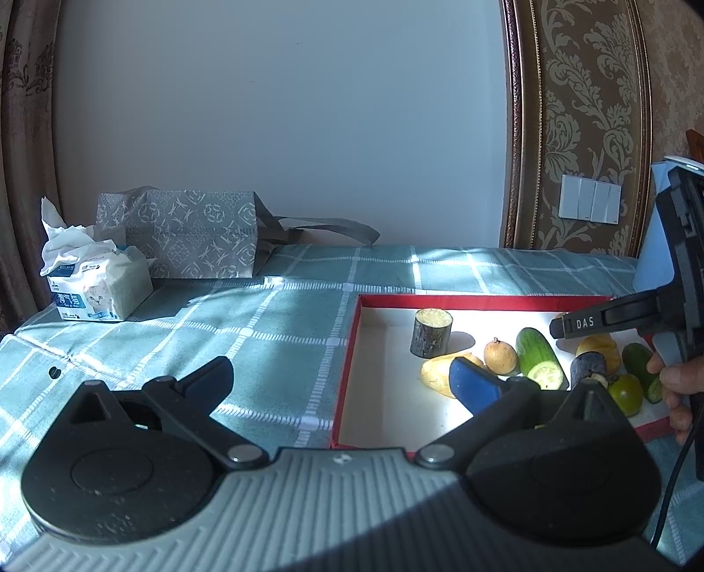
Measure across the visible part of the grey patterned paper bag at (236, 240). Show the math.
True size ~ 11.3 cm
Endpoints: (235, 277), (239, 191)
Apparent size = sqrt((239 - 235)**2 + (277 - 191)**2) = 86 px
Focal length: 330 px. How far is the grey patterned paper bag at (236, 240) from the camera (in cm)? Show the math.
Depth = focal length * true size / apparent size = 330 * 11.3 / 86 = 43.4 cm
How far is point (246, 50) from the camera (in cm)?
57.4
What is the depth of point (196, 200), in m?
0.409
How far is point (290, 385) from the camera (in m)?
0.258
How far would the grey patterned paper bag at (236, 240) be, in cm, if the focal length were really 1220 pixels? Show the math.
Depth = focal length * true size / apparent size = 1220 * 11.3 / 86 = 160.3 cm
